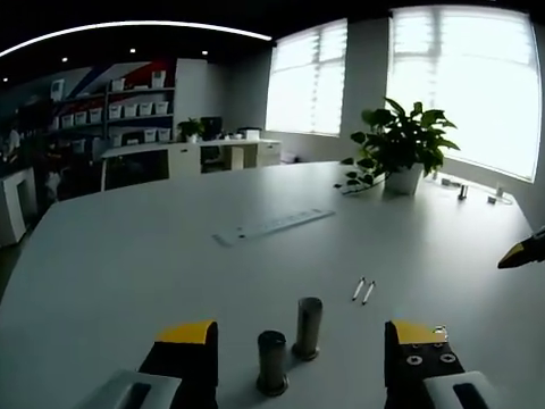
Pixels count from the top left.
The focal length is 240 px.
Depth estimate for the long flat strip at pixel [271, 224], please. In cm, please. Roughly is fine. Approx. 49 cm
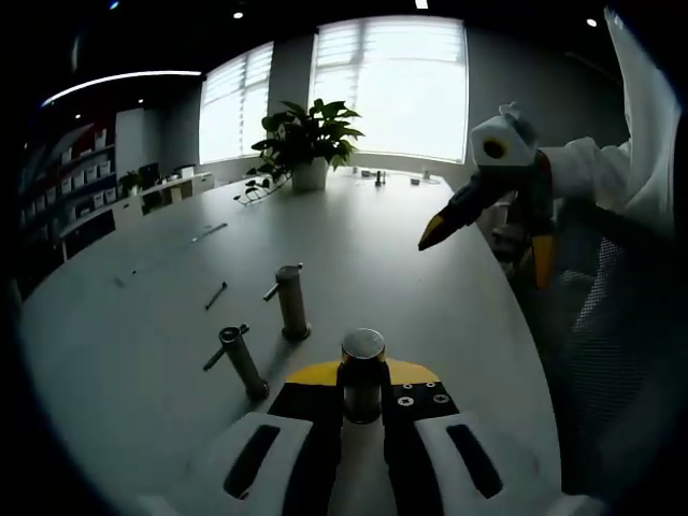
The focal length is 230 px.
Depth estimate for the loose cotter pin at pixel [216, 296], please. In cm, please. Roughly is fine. Approx. 23 cm
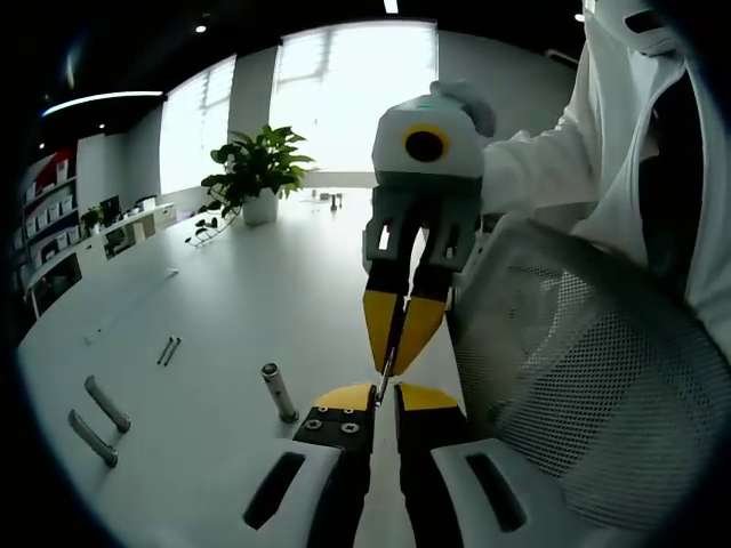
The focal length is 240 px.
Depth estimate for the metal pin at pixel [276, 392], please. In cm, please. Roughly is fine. Approx. 15 cm
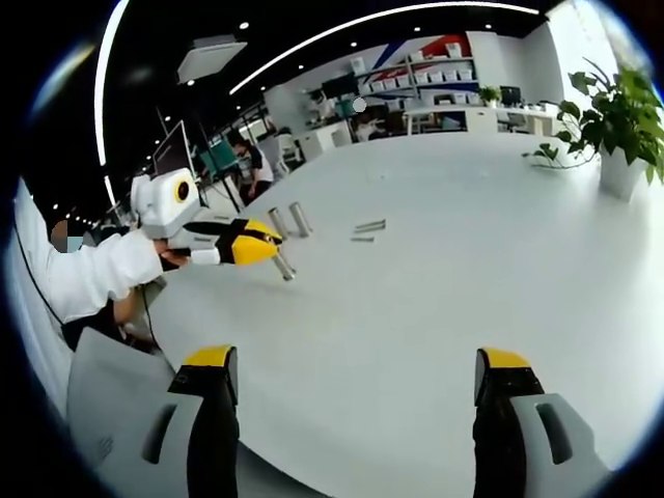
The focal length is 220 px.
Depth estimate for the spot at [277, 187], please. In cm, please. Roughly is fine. Approx. 79 cm
